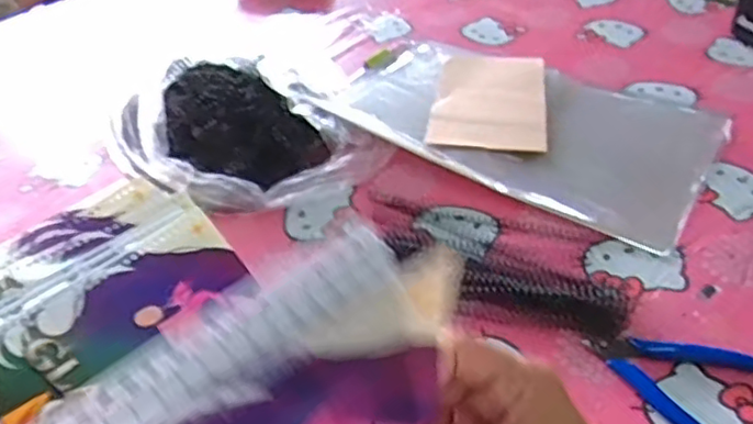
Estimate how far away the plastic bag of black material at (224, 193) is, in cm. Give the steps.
Opposite edges: (108, 121), (396, 150)
Actual size ≈ 31.2 cm
Apparent size = √((396 - 108)² + (150 - 121)²) = 289 px
Focal length ≈ 690 px
Depth = focal length × actual size / apparent size = 690 × 31.2 / 289 = 74.5 cm
